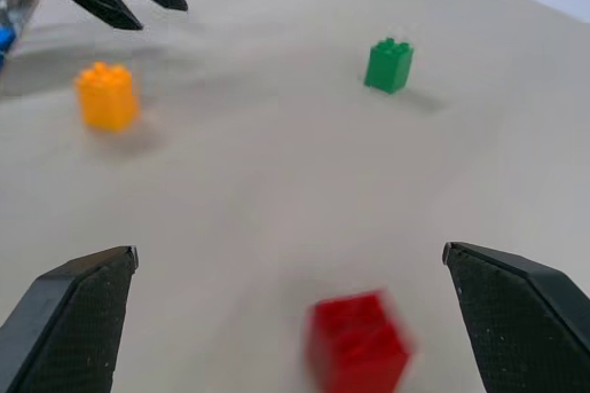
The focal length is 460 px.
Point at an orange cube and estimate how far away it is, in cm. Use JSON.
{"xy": [107, 93], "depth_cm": 32.2}
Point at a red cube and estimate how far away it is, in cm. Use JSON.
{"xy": [359, 353], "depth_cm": 16.5}
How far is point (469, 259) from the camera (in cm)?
9.2
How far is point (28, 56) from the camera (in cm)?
44.3
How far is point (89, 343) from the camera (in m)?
0.074
